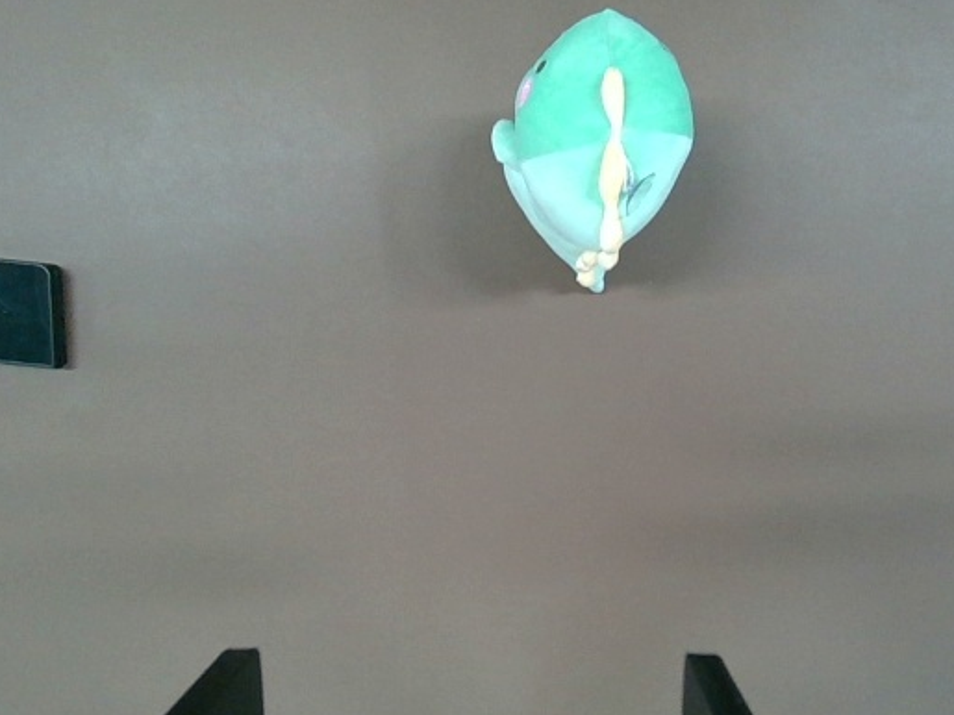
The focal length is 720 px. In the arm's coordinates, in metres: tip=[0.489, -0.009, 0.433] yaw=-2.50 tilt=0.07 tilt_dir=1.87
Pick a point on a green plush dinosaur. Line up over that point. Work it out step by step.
Green plush dinosaur: at (597, 139)
Spot straight below the gripper: (521, 384)
Gap right in the picture ≈ 0.047 m
Gap up in the picture ≈ 0.160 m
Picture right, in the arm's axes = (cos(yaw), sin(yaw)) = (cos(-2.50), sin(-2.50)) = (-0.801, -0.598)
Picture up, in the arm's axes = (-sin(yaw), cos(yaw)) = (0.598, -0.801)
Move = gap right × picture right + gap up × picture up = 0.047 × (-0.801, -0.598) + 0.160 × (0.598, -0.801) = (0.058, -0.156) m
Target = tip + move = (0.489, -0.009) + (0.058, -0.156) = (0.547, -0.165) m
Distance to move = √(0.058² + (-0.156)²) = 0.166 m
Lined up before moving (within 0.02 m)? 0.166 ≥ 0.02, so no
